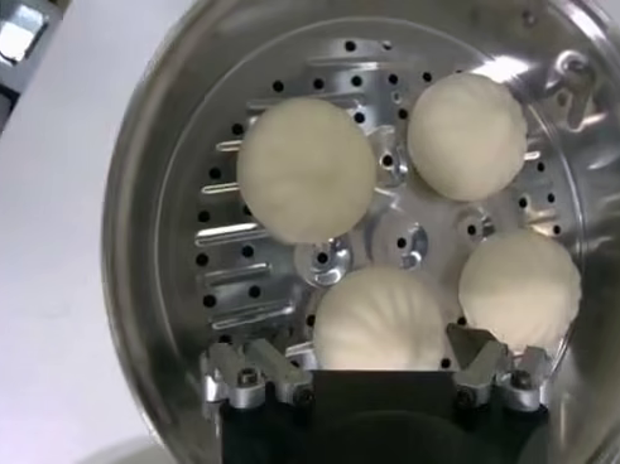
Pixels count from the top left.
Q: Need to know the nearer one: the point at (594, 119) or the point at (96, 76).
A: point at (594, 119)
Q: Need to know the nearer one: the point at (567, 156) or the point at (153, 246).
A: point at (153, 246)
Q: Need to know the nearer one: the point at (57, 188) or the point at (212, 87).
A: point at (212, 87)
